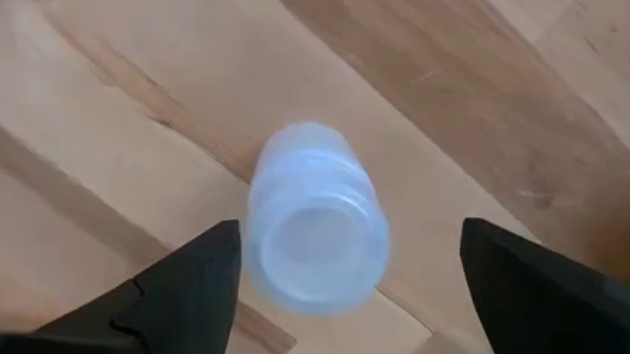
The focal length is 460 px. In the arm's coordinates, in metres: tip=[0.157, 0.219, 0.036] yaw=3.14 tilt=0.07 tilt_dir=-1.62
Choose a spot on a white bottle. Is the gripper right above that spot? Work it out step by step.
White bottle: pixel (316, 221)
Where the gripper would land: (358, 235)
Gap right in the picture ≈ -0.010 m
Gap up in the picture ≈ 0.009 m
Picture right, in the arm's axes = (cos(yaw), sin(yaw)) = (cos(3.14), sin(3.14)) = (-1.000, 0.002)
Picture up, in the arm's axes = (-sin(yaw), cos(yaw)) = (-0.002, -1.000)
Move = gap right · picture right + gap up · picture up = -0.010 · (-1.000, 0.002) + 0.009 · (-0.002, -1.000) = (0.010, -0.009) m
New position = tip + move = (0.157, 0.219) + (0.010, -0.009) = (0.167, 0.210) m
Length of the move = √(0.010² + (-0.009)²) = 0.013 m
Lined up (within 0.02 m)? 0.013 < 0.02, so yes
